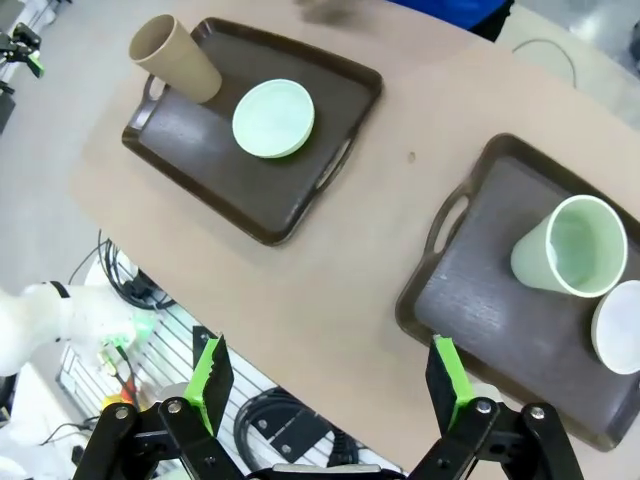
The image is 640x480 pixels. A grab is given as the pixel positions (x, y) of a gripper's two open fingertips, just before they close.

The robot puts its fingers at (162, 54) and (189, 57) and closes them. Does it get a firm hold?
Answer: Yes

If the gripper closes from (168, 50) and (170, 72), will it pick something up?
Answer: Yes

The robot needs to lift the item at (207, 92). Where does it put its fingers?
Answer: [[148, 76], [188, 27]]

